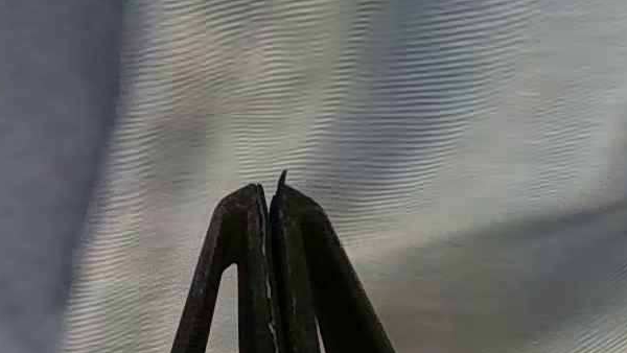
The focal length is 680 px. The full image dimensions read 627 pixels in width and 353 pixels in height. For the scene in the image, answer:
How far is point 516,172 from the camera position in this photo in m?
0.162

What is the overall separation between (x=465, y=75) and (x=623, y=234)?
0.069 meters

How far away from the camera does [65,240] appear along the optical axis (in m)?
0.134

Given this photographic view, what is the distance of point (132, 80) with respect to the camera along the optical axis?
125 millimetres

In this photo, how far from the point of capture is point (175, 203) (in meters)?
0.138

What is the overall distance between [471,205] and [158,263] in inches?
2.85

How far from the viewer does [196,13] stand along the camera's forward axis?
12.2 centimetres

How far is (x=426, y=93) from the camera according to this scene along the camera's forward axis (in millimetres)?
145

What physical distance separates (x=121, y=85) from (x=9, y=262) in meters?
0.043

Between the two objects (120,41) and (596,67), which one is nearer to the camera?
(120,41)

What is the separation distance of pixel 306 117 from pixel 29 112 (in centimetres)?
5.5

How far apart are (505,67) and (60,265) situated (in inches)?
3.93

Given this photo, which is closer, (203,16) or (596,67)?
(203,16)

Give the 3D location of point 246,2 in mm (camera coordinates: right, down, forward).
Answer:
(-12, -31, 124)

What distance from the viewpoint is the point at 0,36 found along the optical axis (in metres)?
0.117

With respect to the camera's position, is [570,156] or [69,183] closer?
[69,183]

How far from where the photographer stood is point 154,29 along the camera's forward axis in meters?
0.121

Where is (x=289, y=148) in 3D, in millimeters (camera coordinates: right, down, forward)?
(-5, -6, 143)

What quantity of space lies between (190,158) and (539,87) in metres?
0.074

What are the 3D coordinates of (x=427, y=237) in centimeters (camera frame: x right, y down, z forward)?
(2.6, 1.4, 16.4)

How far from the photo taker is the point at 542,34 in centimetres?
14.7
